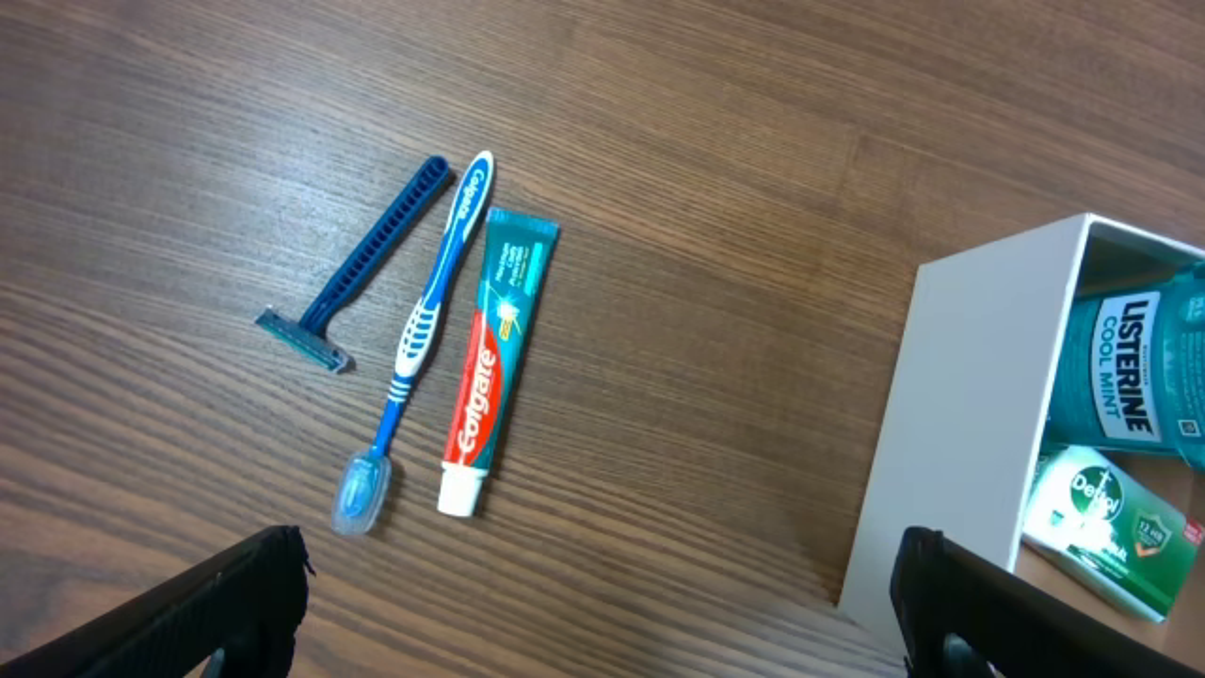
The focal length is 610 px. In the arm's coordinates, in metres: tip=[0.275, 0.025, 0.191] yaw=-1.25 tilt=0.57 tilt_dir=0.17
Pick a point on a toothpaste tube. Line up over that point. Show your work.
Toothpaste tube: pixel (520, 236)
Spot straight below the gripper: (559, 454)
Gap right in the image ≈ -0.021 m
Gap up in the image ≈ 0.104 m
Image right, in the arm's axes = (cos(yaw), sin(yaw)) = (cos(-1.25), sin(-1.25)) = (0.315, -0.949)
Image up, in the arm's axes = (-sin(yaw), cos(yaw)) = (0.949, 0.315)
Move = gap right × image right + gap up × image up = -0.021 × (0.315, -0.949) + 0.104 × (0.949, 0.315) = (0.092, 0.053) m
Goal = tip + move = (0.275, 0.025) + (0.092, 0.053) = (0.367, 0.078) m
Distance to move = √(0.092² + 0.053²) = 0.106 m
Already lined up (within 0.02 m)? 0.106 ≥ 0.02, so no
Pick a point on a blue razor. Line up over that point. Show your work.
Blue razor: pixel (304, 332)
Spot straight below the gripper: (559, 454)
Gap right in the image ≈ -0.117 m
Gap up in the image ≈ 0.056 m
Image right, in the arm's axes = (cos(yaw), sin(yaw)) = (cos(-1.25), sin(-1.25)) = (0.315, -0.949)
Image up, in the arm's axes = (-sin(yaw), cos(yaw)) = (0.949, 0.315)
Move = gap right × image right + gap up × image up = -0.117 × (0.315, -0.949) + 0.056 × (0.949, 0.315) = (0.016, 0.129) m
Goal = tip + move = (0.275, 0.025) + (0.016, 0.129) = (0.291, 0.154) m
Distance to move = √(0.016² + 0.129²) = 0.130 m
Already lined up (within 0.02 m)? 0.130 ≥ 0.02, so no
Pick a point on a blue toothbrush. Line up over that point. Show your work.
Blue toothbrush: pixel (369, 469)
Spot straight below the gripper: (559, 454)
Gap right in the image ≈ -0.085 m
Gap up in the image ≈ -0.005 m
Image right, in the arm's axes = (cos(yaw), sin(yaw)) = (cos(-1.25), sin(-1.25)) = (0.315, -0.949)
Image up, in the arm's axes = (-sin(yaw), cos(yaw)) = (0.949, 0.315)
Move = gap right × image right + gap up × image up = -0.085 × (0.315, -0.949) + (-0.005) × (0.949, 0.315) = (-0.032, 0.079) m
Goal = tip + move = (0.275, 0.025) + (-0.032, 0.079) = (0.243, 0.104) m
Distance to move = √((-0.032)² + 0.079²) = 0.085 m
Already lined up (within 0.02 m)? 0.085 ≥ 0.02, so no
